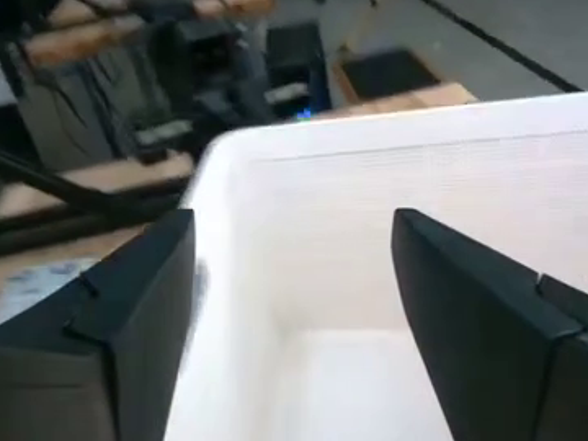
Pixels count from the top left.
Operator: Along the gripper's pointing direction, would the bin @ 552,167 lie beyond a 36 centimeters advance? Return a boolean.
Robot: False
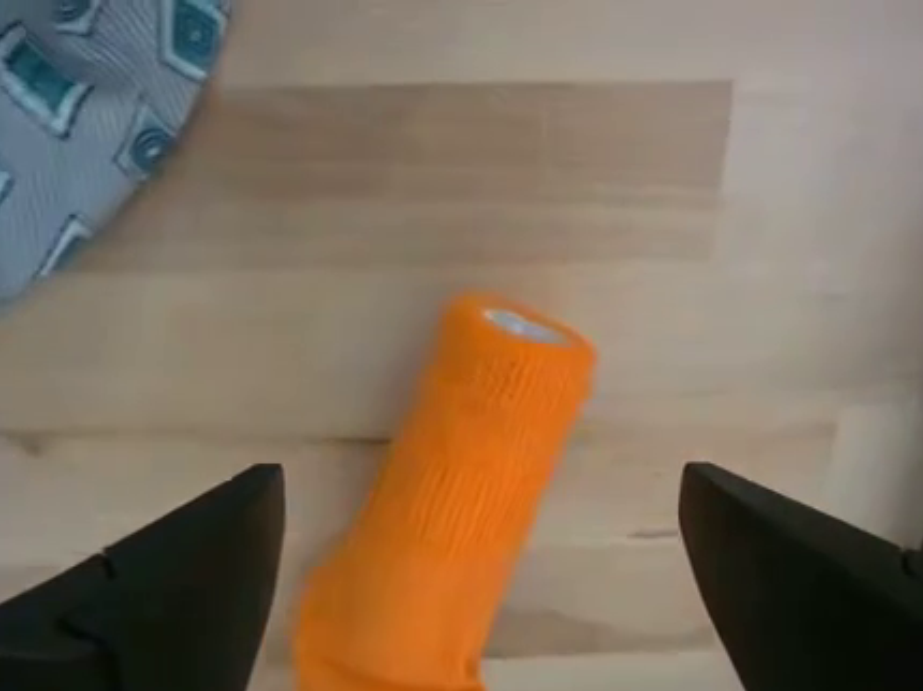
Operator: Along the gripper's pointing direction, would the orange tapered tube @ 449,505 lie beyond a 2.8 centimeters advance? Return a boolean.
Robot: True
